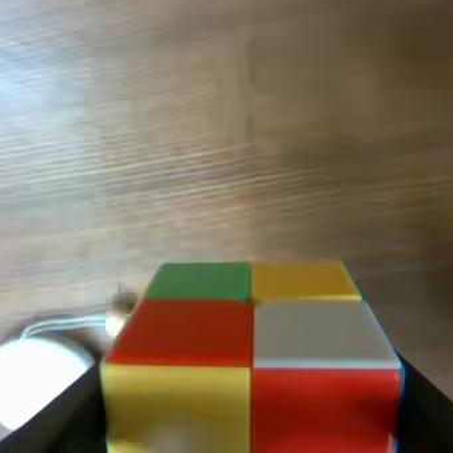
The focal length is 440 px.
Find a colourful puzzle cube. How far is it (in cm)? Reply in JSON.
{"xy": [250, 368], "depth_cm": 7.0}
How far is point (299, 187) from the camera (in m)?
0.169
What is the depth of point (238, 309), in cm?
8.6
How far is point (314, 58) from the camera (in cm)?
15.4
